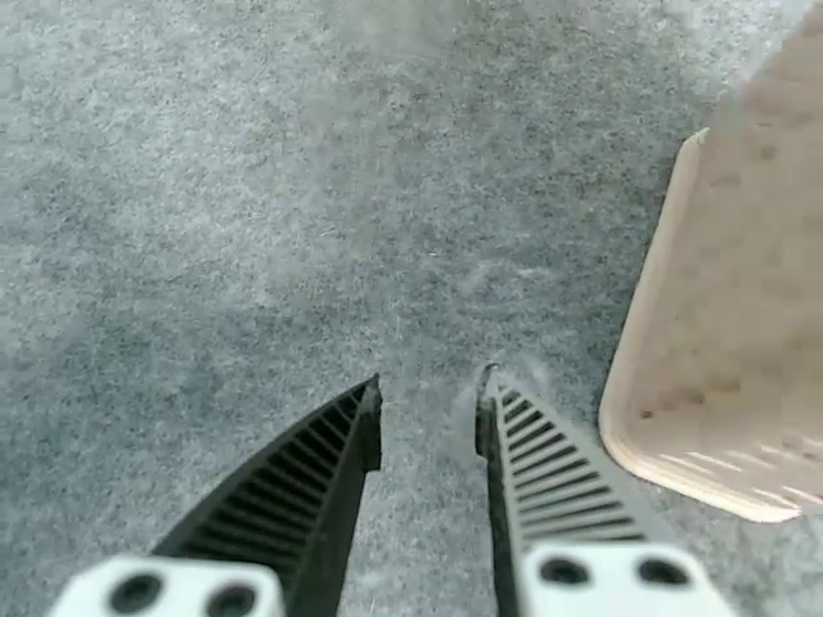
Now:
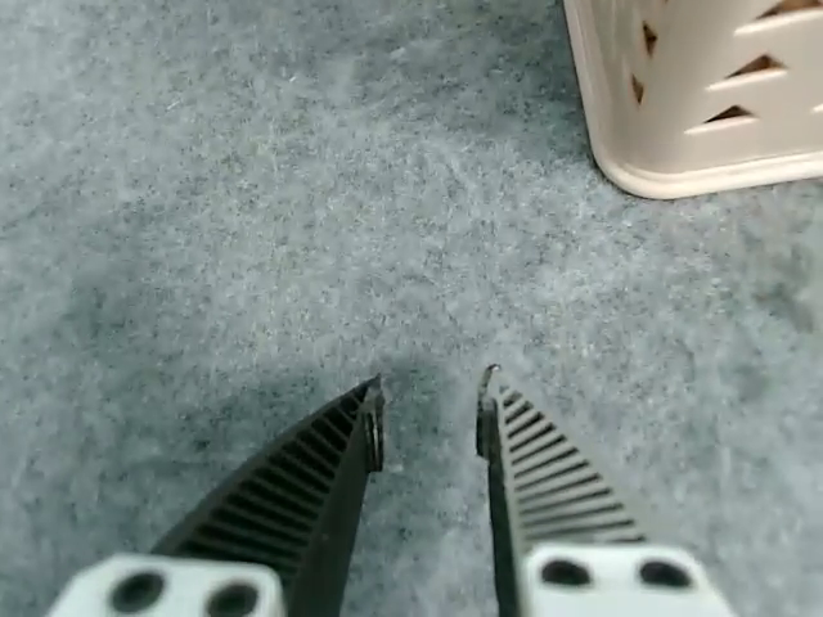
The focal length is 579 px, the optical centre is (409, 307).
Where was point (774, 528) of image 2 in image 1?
out of view
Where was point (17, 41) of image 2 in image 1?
[198, 108]
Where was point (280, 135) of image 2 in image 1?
[408, 300]
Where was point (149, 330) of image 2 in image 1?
[252, 429]
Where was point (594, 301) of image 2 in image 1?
hidden
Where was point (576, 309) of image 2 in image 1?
hidden
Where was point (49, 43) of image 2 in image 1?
[228, 125]
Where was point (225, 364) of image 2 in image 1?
hidden
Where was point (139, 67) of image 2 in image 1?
[304, 186]
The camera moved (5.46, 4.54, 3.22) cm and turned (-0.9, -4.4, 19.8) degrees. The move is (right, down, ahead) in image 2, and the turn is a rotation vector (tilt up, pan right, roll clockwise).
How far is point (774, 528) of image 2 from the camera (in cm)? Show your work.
In image 1: out of view, so can't triangulate
Depth ≈ 12.7 cm
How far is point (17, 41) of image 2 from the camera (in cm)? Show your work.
In image 1: (198, 108)
Lens distortion: small
Without the rotation = (198, 108) rotated by (0.9, 4.4, -19.8) degrees = (191, 178)
Disparity in x = 191 - 17 = 174 px
Pixels from centre = 191 - 409 = -218 px
Depth = (focal length * move right - pixels from centre * move ahead) / disparity = (579 * 5.46 - (-218) * 3.22) / 174 = (3161.34 - (-701.96)) / 174 = 3863.3 / 174 = 22.2 cm
